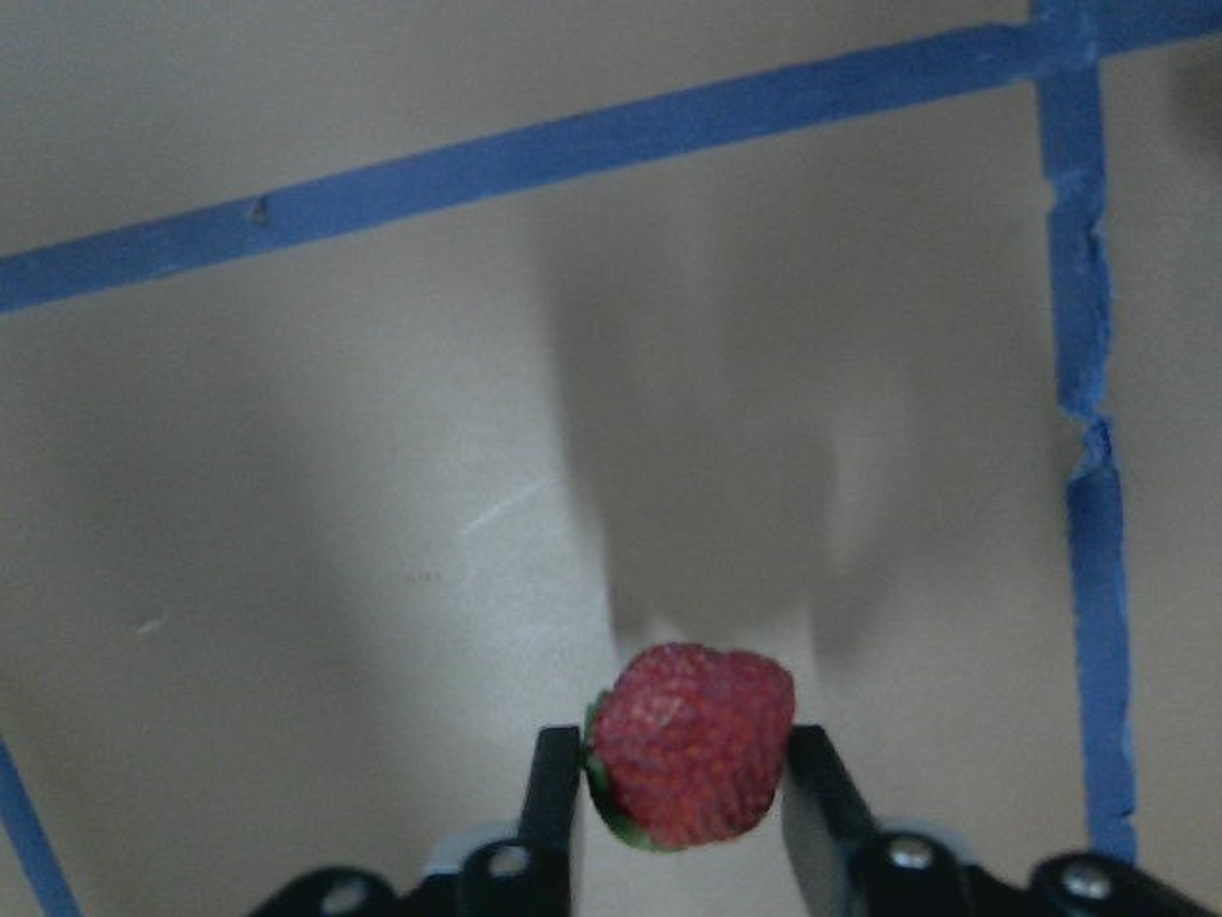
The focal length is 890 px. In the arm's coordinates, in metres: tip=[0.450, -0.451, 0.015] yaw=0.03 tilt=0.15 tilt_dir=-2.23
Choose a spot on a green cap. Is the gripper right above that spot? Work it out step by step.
Green cap: pixel (615, 812)
Spot straight below the gripper: (681, 781)
Offset right in the picture ≈ -0.010 m
Offset up in the picture ≈ 0.004 m
Picture right, in the arm's axes = (cos(yaw), sin(yaw)) = (cos(0.03), sin(0.03)) = (1.000, 0.030)
Picture up, in the arm's axes = (-sin(yaw), cos(yaw)) = (-0.030, 1.000)
Move = offset right × picture right + offset up × picture up = -0.010 × (1.000, 0.030) + 0.004 × (-0.030, 1.000) = (-0.010, 0.004) m
New position = tip + move = (0.450, -0.451) + (-0.010, 0.004) = (0.440, -0.447) m
Length of the move = √((-0.010)² + 0.004²) = 0.011 m
Lined up (within 0.02 m)? 0.011 < 0.02, so yes
